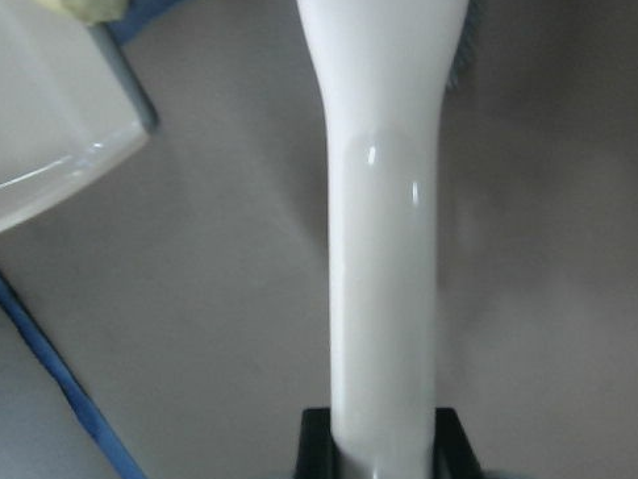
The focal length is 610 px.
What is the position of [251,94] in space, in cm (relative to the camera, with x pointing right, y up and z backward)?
(-1.9, 4.2, -17.5)

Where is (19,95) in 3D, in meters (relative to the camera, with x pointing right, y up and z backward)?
(-0.091, 0.044, -0.187)

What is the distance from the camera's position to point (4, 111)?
0.190 m

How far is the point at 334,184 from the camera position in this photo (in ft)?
0.466

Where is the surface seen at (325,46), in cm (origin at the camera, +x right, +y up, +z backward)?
(0.2, 4.4, -13.9)

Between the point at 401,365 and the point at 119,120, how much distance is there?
0.112m

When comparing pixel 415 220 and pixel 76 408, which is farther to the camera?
pixel 76 408

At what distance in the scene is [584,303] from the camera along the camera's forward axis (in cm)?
18.0

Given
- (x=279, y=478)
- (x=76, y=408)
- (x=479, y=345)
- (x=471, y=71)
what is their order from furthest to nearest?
(x=76, y=408), (x=479, y=345), (x=471, y=71), (x=279, y=478)

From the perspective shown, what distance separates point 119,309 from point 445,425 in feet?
0.398

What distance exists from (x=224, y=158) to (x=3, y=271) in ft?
0.312

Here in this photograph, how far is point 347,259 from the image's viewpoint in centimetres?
13.8

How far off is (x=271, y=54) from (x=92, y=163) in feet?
0.223

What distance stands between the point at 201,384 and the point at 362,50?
13.6 centimetres

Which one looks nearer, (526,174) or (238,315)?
(526,174)

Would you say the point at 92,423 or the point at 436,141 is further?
the point at 92,423

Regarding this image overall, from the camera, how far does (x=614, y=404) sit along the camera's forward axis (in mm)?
191

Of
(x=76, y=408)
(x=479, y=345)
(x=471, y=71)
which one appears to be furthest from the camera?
(x=76, y=408)

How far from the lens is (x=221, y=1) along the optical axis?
0.166m

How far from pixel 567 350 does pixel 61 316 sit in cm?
17.1

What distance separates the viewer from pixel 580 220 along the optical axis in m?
0.171

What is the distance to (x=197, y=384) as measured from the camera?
21.9 cm

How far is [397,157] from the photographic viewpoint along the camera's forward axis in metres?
0.135
